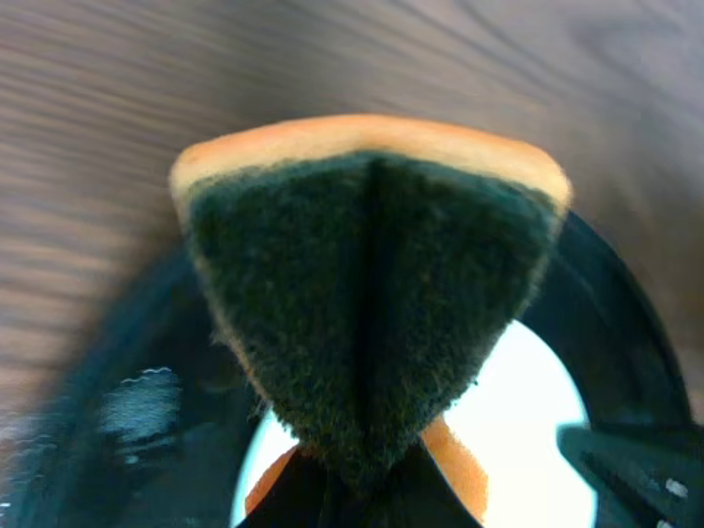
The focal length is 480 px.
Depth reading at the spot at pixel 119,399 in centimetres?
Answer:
18.8
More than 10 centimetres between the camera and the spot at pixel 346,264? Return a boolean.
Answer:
false
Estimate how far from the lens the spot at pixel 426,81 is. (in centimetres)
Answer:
26.2
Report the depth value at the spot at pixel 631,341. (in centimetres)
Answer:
29.7
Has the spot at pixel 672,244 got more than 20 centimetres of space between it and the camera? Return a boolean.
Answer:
true
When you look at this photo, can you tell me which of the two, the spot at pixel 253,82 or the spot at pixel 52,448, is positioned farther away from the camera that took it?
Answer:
spot at pixel 253,82
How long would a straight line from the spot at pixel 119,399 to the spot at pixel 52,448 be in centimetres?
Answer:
2.8
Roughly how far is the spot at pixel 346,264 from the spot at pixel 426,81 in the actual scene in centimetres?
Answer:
21.8
